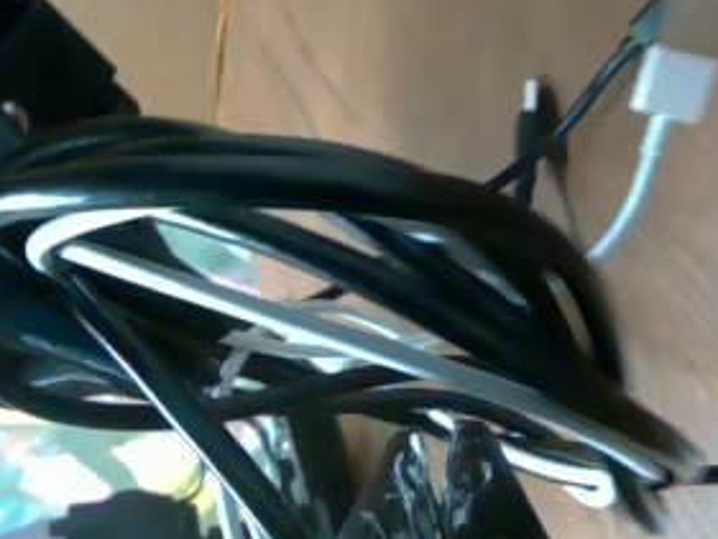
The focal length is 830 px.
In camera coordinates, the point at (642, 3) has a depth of 24 centimetres.
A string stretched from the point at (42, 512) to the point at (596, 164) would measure 124 centimetres.
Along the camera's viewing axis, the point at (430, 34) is 39 centimetres out.
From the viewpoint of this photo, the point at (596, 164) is 27 centimetres away.
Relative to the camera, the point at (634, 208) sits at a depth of 25 centimetres.
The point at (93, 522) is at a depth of 48 centimetres.
